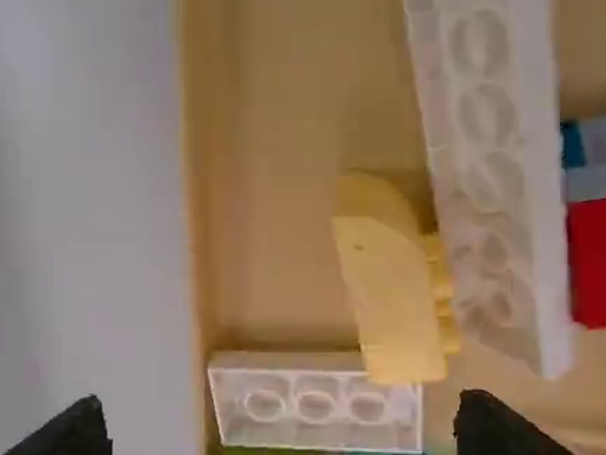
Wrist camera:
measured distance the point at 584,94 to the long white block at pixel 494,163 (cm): 3
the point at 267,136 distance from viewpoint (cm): 15
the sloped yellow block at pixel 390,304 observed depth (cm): 13
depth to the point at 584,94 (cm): 14
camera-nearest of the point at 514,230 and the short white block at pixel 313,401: point at 514,230
